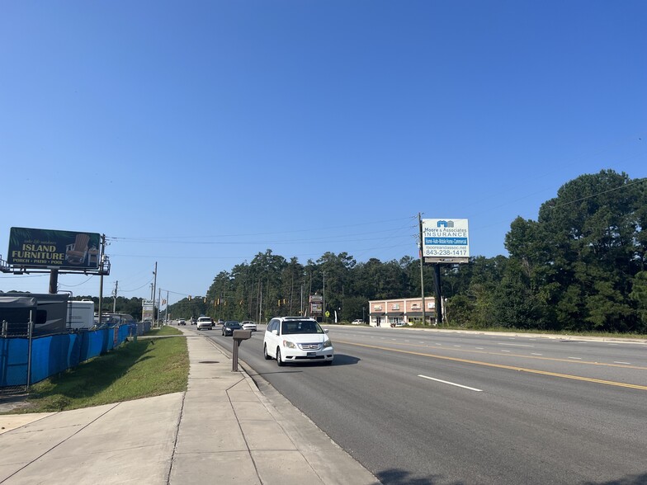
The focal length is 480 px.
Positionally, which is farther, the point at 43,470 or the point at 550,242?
the point at 550,242

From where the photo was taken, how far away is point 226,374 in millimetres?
13859

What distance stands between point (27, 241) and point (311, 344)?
4176cm

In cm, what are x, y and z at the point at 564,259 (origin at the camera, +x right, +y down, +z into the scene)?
(3139, 220, 6194)

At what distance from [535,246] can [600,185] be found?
19160 millimetres

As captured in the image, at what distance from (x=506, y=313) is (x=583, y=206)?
85.2 feet

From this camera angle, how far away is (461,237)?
61.8 metres

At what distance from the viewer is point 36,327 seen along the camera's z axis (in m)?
20.1

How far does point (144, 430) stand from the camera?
7133 millimetres

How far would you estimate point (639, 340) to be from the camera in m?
28.3

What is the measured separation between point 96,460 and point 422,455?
398 centimetres

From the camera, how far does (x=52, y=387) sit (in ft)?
45.8

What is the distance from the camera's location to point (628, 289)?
5969 centimetres

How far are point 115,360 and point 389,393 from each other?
666 inches

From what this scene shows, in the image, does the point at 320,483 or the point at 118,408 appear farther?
the point at 118,408

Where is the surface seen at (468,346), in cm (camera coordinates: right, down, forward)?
(739, 528, 2430)

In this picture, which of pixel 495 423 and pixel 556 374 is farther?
pixel 556 374

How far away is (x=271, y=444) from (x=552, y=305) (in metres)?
59.4

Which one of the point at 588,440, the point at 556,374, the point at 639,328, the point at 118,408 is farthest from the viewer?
the point at 639,328

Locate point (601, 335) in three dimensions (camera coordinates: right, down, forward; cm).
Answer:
(1939, 648, 3325)

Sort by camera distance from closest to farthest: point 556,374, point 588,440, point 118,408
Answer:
point 588,440
point 118,408
point 556,374

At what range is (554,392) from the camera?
9.80 meters

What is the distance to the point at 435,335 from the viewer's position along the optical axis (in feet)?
130
